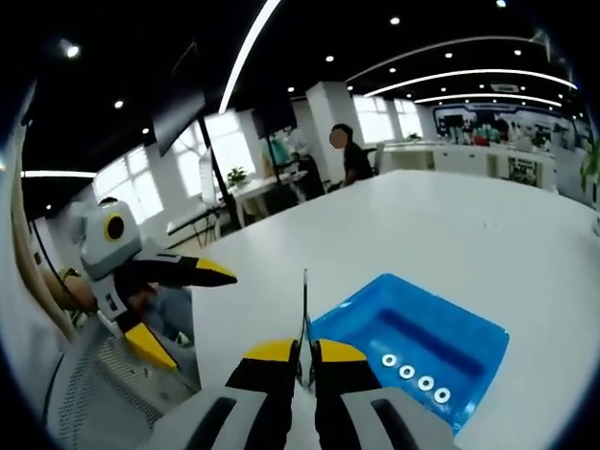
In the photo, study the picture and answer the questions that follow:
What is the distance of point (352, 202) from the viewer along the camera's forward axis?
69.3 centimetres

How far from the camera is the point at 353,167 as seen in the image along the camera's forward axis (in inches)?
72.92

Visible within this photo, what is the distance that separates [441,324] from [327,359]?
0.157 meters

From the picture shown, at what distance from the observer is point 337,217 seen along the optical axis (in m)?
0.596

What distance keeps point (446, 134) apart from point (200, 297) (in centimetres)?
581.0

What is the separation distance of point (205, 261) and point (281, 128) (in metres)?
1.745

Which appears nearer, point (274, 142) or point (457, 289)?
point (457, 289)

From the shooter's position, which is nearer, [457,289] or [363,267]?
[457,289]

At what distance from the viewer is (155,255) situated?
186 mm

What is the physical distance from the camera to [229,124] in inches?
147.21

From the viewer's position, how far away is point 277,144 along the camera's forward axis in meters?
1.810

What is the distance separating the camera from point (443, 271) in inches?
10.06

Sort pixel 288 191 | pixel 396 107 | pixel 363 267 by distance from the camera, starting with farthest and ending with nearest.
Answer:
pixel 396 107 > pixel 288 191 > pixel 363 267

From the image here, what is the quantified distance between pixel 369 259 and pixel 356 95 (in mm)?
5485

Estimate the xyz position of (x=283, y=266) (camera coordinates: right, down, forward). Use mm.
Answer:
(-34, 85, 413)

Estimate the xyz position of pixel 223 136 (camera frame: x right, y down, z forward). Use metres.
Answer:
(-1.587, -1.857, 3.726)

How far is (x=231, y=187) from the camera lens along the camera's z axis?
3001 millimetres

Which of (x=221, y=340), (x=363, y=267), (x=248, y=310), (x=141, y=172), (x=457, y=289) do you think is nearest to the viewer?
(x=457, y=289)

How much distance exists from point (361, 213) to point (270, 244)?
0.276 meters

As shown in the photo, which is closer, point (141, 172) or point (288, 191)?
point (288, 191)

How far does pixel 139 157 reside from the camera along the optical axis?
3.042 metres

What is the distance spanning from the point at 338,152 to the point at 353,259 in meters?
3.737

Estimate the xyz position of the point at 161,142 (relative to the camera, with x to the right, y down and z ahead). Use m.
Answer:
(-0.747, -0.465, 0.850)
